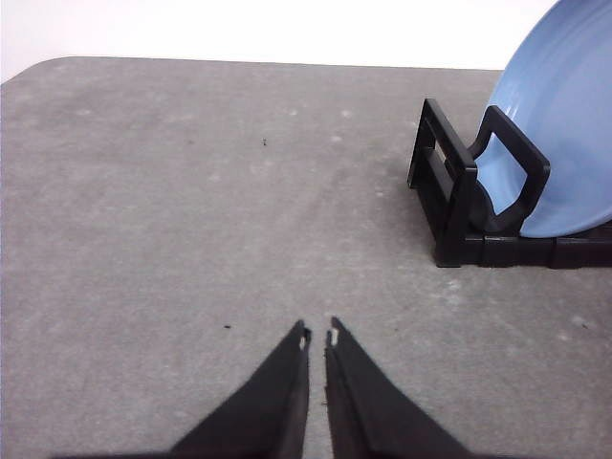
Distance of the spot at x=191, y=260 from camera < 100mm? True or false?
False.
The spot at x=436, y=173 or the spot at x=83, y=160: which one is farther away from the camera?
spot at x=83, y=160
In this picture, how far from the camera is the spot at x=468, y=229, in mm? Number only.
314
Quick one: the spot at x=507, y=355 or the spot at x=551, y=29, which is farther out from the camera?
spot at x=551, y=29
